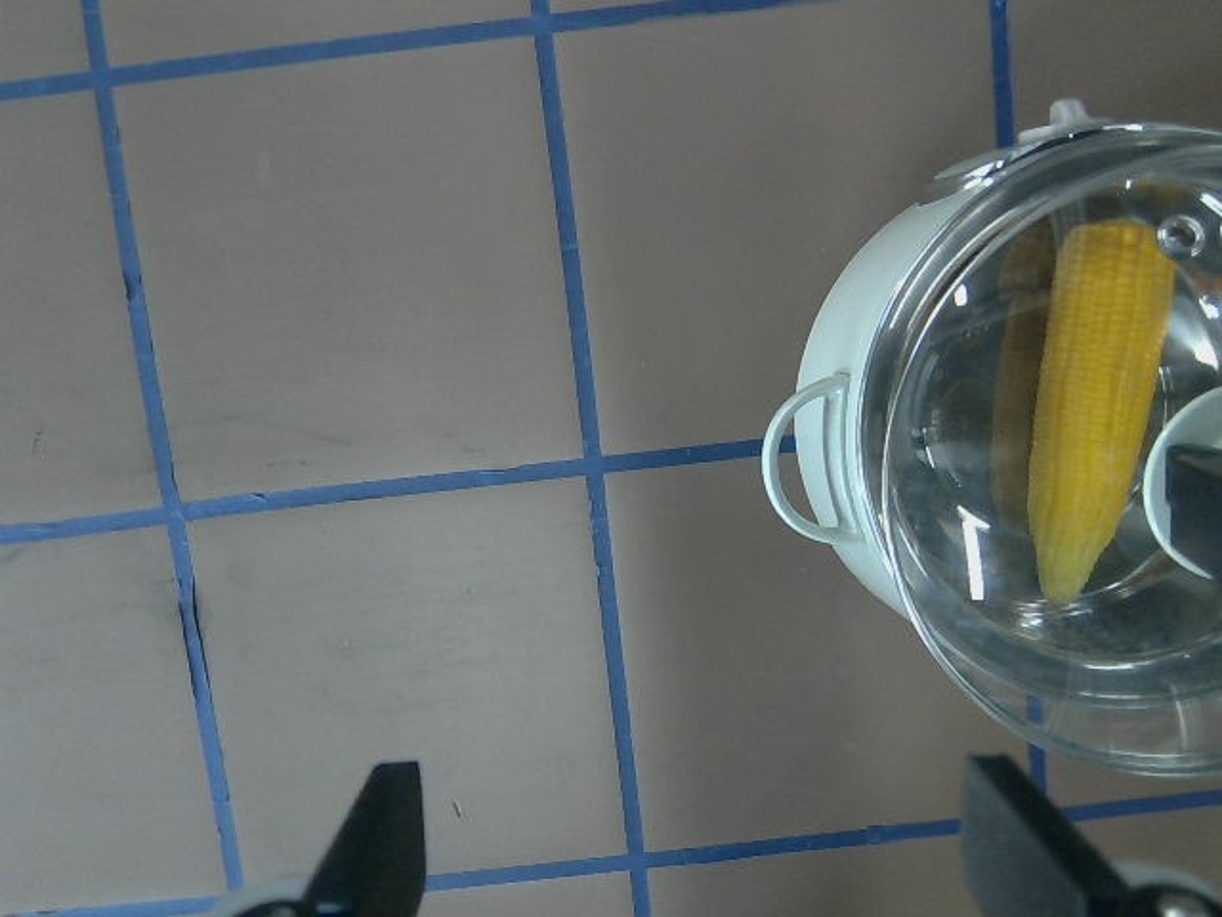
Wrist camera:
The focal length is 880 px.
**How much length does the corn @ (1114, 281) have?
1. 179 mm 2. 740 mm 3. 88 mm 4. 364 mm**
1

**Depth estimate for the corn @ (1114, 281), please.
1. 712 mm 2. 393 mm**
2

